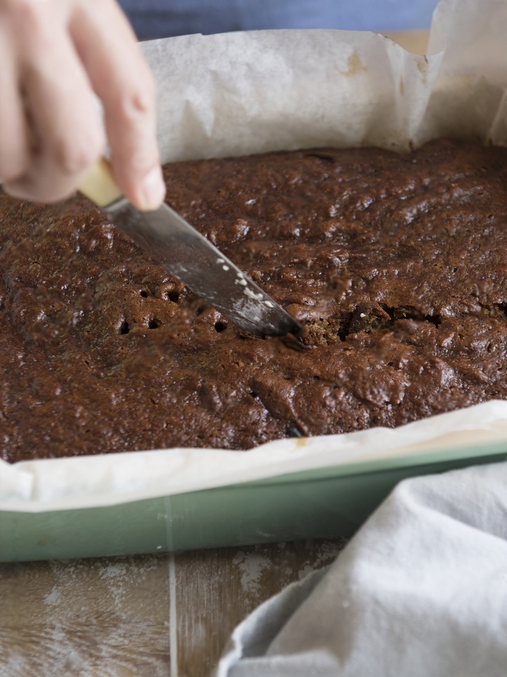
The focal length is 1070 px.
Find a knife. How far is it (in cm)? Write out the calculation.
Pixel: (191, 257)
Edges: (87, 176), (296, 332)
Size in the image = sqrt((296 - 87)^2 + (332 - 176)^2) = 261 px
Physical size ≈ 10.5 cm
Depth = focal length * physical size / size in the image = 1070 * 10.5 / 261 = 43.0 cm
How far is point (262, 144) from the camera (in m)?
0.585
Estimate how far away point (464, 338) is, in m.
0.469
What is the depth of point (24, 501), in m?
0.392
